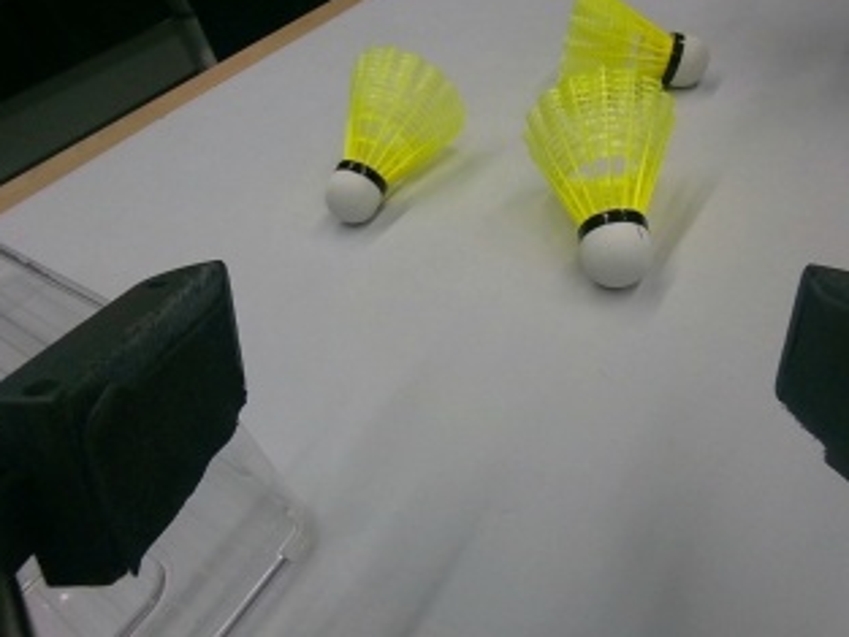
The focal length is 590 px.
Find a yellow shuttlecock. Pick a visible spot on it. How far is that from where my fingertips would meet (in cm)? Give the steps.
Where the fingertips would meet: pixel (522, 345), depth ≈ 11.2 cm
Yellow shuttlecock: pixel (408, 112), depth ≈ 28.4 cm
Ahead = object depth - fingertip depth = 28.4 - 11.2 = 17.2 cm
Right of the fingertips ≈ -3.9 cm
Down from the fingertips ≈ -10.3 cm
Straight-line distance = sqrt(ahead^2 + right^2 + down^2) = sqrt(17.2^2 + (-3.9)^2 + (-10.3)^2) = 20.4 cm
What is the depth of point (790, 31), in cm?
36.5
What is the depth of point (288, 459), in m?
0.20
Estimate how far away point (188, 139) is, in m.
0.40
